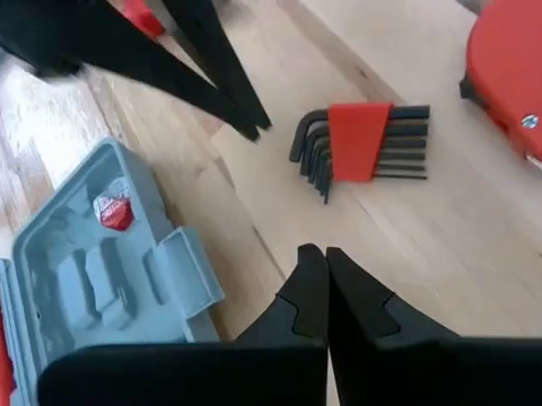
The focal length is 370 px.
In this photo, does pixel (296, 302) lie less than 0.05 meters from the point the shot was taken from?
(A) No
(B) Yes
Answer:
A
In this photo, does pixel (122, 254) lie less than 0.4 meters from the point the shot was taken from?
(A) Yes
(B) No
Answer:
A
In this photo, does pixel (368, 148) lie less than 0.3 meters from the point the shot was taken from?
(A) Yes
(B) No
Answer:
A
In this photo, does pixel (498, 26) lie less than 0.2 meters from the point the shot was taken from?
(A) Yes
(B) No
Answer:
A
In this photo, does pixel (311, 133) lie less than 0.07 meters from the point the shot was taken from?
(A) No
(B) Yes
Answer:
A
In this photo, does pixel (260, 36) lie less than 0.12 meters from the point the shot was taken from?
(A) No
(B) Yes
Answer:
A
